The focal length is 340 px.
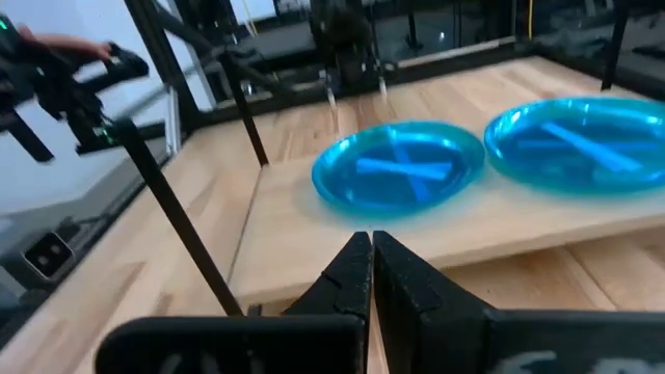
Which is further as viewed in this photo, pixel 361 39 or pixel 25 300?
pixel 361 39

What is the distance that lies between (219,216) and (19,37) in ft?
1.803

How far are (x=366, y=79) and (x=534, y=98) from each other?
317mm

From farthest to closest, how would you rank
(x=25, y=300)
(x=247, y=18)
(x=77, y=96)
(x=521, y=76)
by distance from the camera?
(x=247, y=18), (x=77, y=96), (x=521, y=76), (x=25, y=300)

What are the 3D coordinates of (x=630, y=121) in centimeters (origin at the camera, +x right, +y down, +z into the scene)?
(26.9, -6.1, 31.1)

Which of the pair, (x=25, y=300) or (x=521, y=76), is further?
(x=521, y=76)

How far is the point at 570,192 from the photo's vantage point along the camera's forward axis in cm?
25.2

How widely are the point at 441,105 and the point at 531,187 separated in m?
0.334

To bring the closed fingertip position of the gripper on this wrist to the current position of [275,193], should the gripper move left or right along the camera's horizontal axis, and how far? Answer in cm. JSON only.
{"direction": "left", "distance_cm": 7.4}

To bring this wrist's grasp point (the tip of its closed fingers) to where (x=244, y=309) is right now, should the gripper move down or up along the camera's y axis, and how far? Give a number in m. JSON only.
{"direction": "down", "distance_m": 0.067}

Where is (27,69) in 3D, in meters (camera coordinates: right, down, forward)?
(-0.554, -0.210, 0.598)

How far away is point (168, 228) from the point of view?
16.50 inches

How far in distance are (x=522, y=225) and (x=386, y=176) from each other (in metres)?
0.125

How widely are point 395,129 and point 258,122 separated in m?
0.398

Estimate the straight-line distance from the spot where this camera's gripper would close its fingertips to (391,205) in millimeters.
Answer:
163

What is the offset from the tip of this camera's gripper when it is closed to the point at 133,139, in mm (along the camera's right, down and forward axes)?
(-114, -42, 61)

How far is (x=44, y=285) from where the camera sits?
1.160ft

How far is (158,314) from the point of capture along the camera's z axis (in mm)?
298

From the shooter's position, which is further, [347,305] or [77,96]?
[77,96]

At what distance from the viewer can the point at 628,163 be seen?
0.259 m

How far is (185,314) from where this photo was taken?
29.2cm

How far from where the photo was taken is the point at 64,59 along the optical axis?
2.212 ft

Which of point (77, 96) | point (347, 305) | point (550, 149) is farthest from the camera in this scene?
point (77, 96)

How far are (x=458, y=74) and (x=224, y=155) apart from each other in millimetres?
478

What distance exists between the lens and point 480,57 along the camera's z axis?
27.54 inches

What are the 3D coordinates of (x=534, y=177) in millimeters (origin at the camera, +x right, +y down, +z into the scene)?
(154, -8, 267)

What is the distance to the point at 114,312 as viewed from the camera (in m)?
0.311
